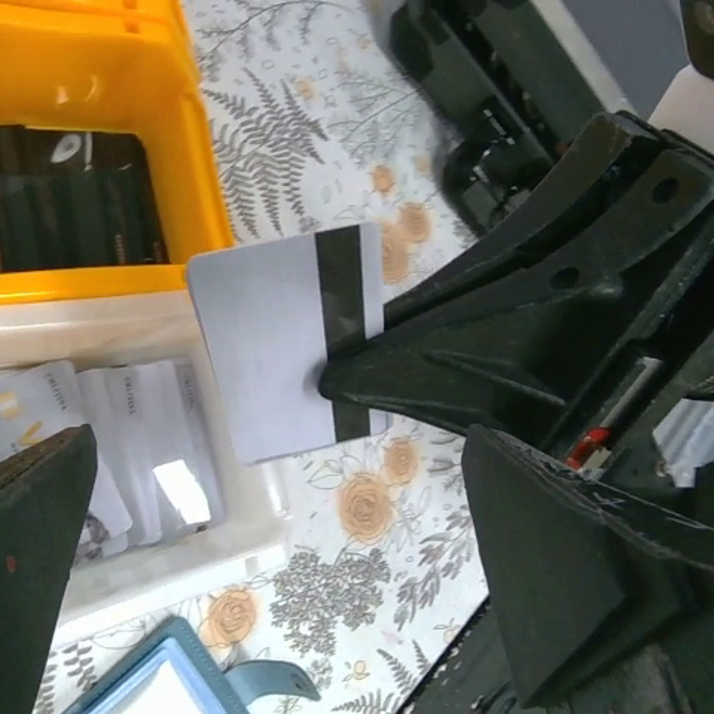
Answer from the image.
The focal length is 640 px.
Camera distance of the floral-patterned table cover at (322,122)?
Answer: Approx. 17.0in
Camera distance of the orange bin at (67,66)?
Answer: Approx. 11.0in
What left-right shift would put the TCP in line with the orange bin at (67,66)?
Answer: 3.8in to the left
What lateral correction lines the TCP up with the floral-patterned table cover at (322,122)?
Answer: 0.9in to the right
